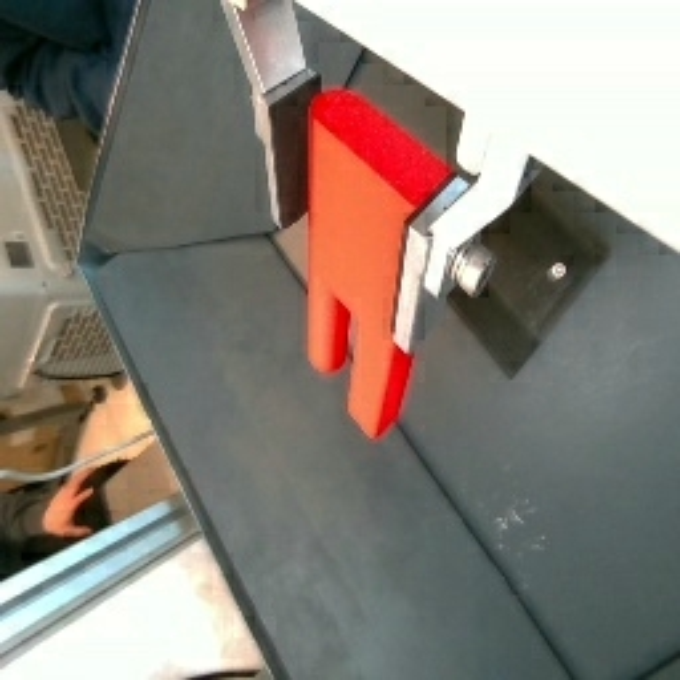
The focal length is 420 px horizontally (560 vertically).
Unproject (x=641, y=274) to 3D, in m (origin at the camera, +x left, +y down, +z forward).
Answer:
(-0.249, -0.039, 0.330)

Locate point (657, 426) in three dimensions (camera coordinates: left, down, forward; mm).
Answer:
(-263, 52, 332)

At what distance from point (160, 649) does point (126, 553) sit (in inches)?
3.23

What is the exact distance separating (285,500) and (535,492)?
0.24m

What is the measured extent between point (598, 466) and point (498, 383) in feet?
0.32

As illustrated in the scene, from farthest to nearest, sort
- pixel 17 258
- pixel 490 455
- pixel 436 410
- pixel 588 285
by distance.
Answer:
pixel 17 258, pixel 436 410, pixel 490 455, pixel 588 285

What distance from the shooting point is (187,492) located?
1.430ft

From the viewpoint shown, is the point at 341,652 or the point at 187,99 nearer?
the point at 341,652

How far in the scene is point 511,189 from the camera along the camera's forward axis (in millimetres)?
87

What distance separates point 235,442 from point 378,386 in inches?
12.12

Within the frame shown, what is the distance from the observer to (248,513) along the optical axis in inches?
16.59

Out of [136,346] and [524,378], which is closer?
[524,378]

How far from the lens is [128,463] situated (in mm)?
734

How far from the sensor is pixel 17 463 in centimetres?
200.5

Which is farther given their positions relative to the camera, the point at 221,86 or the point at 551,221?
the point at 221,86

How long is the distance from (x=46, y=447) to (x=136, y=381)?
2.10 metres

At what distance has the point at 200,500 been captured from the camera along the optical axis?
0.43 metres

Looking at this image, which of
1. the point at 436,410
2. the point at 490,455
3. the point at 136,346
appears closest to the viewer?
the point at 490,455

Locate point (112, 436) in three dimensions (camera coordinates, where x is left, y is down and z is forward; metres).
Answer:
(0.939, 0.311, 1.761)

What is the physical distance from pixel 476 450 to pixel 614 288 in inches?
6.42

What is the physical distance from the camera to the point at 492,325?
0.37 metres

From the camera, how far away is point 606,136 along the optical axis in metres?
0.06

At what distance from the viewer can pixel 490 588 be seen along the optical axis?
0.40 meters
